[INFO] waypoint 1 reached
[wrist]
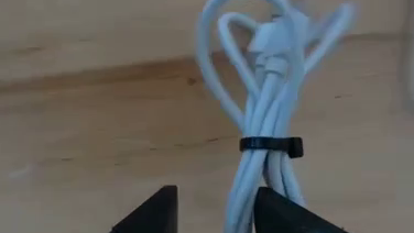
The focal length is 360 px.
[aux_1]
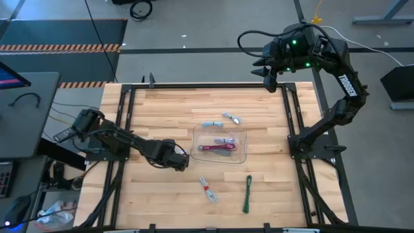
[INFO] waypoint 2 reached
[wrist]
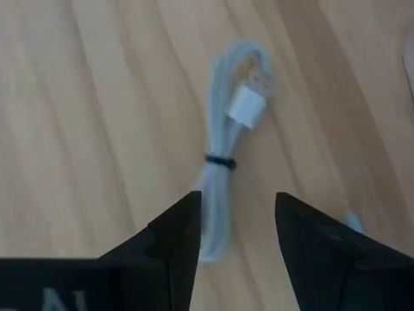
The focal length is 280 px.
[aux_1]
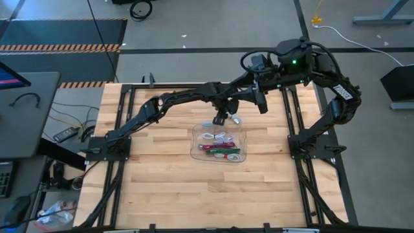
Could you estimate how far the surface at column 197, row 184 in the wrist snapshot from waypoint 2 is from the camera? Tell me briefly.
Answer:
Depth: 14.9 cm.
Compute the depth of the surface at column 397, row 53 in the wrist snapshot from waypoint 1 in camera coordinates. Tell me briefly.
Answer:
About 15.7 cm.
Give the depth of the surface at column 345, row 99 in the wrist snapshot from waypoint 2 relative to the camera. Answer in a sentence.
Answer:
The camera is 14.5 cm from the surface at column 345, row 99 in the wrist snapshot from waypoint 2.
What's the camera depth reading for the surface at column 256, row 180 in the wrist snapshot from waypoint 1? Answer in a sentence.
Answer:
The camera is 10.5 cm from the surface at column 256, row 180 in the wrist snapshot from waypoint 1.
